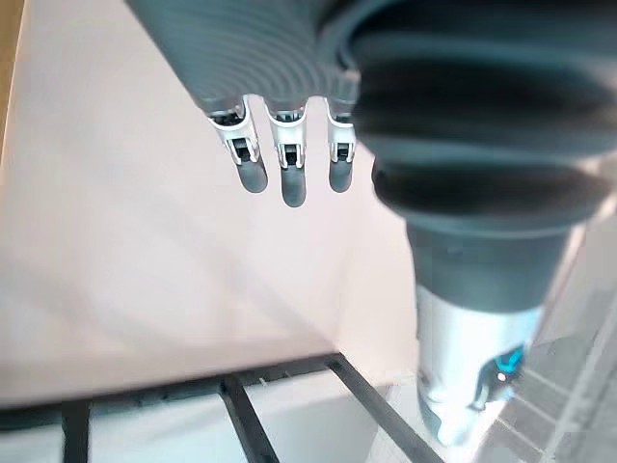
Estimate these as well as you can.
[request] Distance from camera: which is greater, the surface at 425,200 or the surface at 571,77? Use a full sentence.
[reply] Between the surface at 425,200 and the surface at 571,77, the greater distance from the camera belongs to the surface at 425,200.
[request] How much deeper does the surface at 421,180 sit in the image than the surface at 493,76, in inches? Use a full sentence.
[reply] The difference in camera distance, the surface at 421,180 minus the surface at 493,76, is 0.8 in.
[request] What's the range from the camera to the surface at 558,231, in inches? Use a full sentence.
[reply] Seen from the camera, the surface at 558,231 lies at a depth of 2.2 in.
